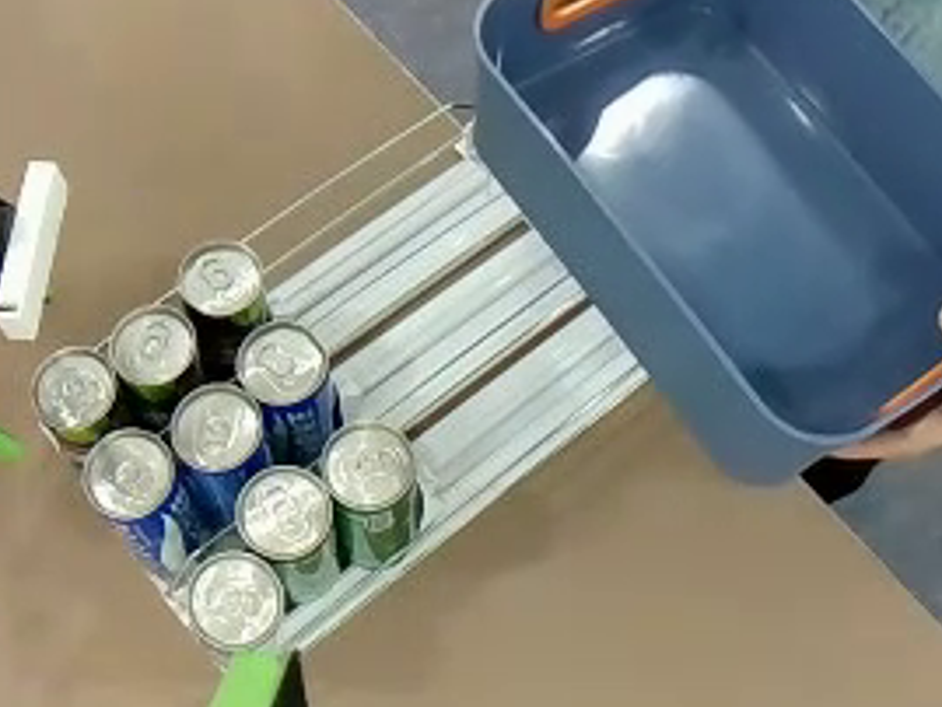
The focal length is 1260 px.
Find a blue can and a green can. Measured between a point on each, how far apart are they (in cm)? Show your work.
Blue can: pixel (218, 439), depth ≈ 66.3 cm
Green can: pixel (372, 484), depth ≈ 66.7 cm
Offset across the image ≈ 8.9 cm
Depth offset = 66.7 − 66.3 = 0.4 cm
Straight-line distance = √(offset across the image² + depth offset²) = √(8.9² + 0.4²) = 8.9 cm
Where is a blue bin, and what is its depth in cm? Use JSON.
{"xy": [723, 148], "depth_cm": 70.7}
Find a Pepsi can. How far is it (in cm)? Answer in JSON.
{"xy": [131, 481], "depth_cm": 64.4}
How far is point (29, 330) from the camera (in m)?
0.498
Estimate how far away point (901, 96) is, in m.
0.658
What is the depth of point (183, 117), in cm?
90.7
